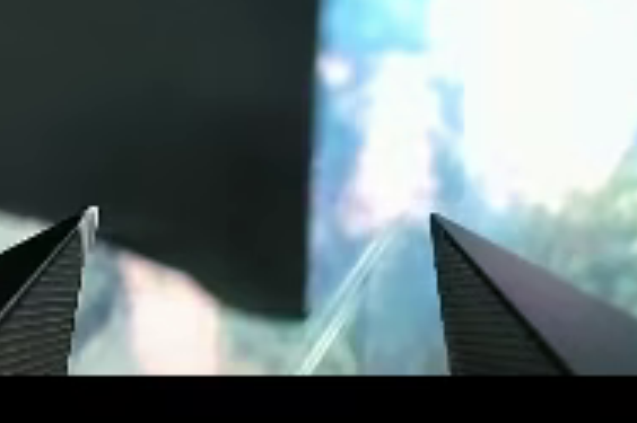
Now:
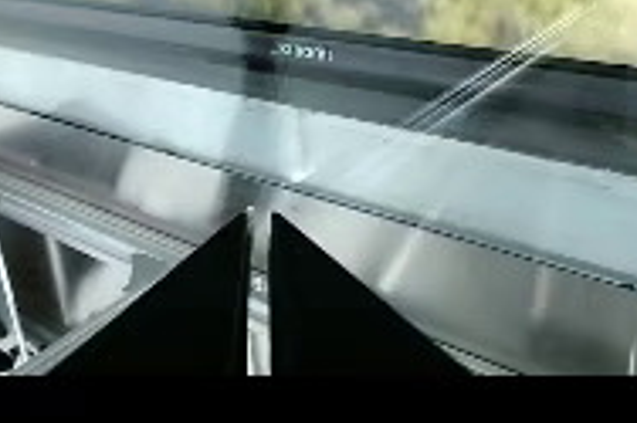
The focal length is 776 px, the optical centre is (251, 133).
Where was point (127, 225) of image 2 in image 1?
out of view
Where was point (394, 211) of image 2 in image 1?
out of view
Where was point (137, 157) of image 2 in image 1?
out of view
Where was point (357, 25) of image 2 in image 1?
out of view
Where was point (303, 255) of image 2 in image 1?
on the gripper
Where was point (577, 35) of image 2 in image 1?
out of view
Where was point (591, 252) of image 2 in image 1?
out of view
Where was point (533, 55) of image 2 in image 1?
out of view
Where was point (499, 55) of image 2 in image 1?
out of view
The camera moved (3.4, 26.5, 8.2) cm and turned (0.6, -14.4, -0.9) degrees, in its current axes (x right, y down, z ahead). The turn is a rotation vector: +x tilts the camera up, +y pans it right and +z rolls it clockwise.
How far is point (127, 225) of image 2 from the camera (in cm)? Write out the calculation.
In image 1: out of view, so can't triangulate
Depth by eye ≈ 48.7 cm
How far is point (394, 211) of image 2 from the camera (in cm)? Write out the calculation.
In image 1: out of view, so can't triangulate
Depth by eye ≈ 34.7 cm
